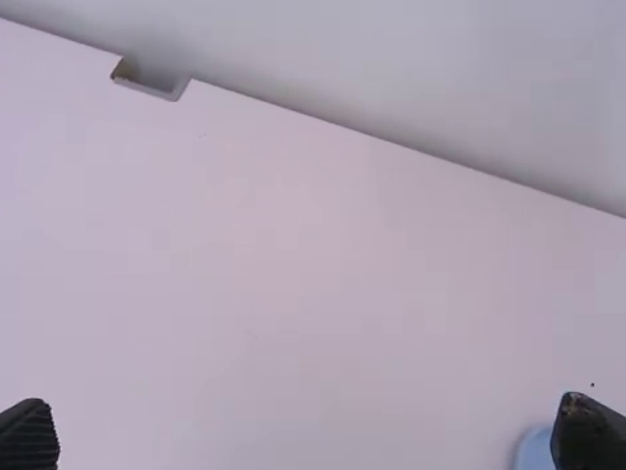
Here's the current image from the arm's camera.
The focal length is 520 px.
From where this photo was taken, how far away is point x=225, y=76 (cm)? Leave out the unit.
47.8
Along the viewing direction, how far away is point x=21, y=368 (cm)? Leave out the unit.
32.2
please estimate depth for point x=17, y=454
I need it in cm. Leave out the unit.
8.2
